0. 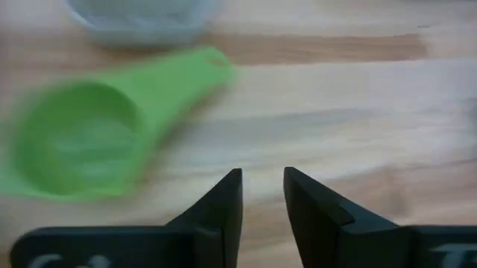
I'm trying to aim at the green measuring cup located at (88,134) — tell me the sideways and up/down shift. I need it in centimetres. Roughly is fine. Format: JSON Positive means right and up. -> {"right_cm": -10, "up_cm": 1}
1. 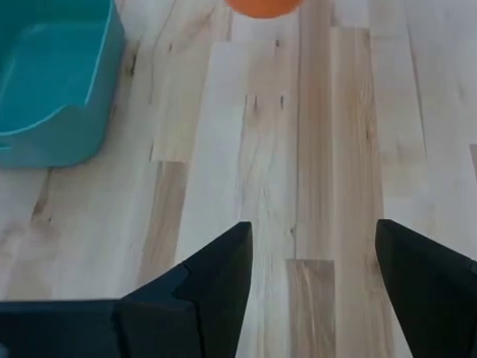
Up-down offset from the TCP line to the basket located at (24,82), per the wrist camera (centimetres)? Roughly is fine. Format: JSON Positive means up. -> {"up_cm": 3}
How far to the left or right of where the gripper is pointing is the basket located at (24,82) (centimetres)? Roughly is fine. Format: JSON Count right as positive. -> {"right_cm": -28}
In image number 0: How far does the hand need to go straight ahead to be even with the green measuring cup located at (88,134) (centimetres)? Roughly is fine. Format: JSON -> {"result_cm": 4}
